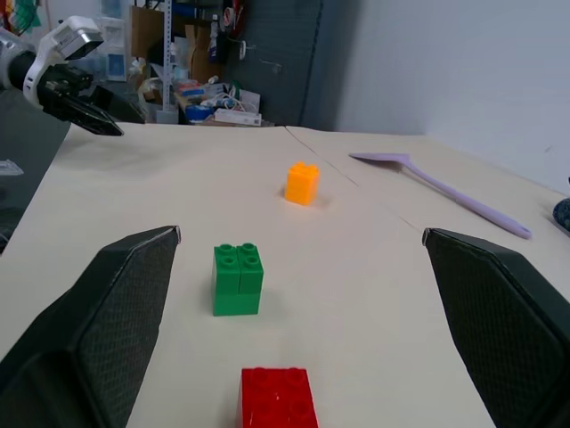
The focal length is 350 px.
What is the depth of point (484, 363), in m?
0.072
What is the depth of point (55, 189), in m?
0.360
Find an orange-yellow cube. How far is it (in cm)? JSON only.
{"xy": [304, 177], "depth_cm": 40.6}
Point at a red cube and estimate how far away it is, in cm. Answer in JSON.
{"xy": [276, 399], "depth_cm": 14.9}
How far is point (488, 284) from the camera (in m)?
0.072
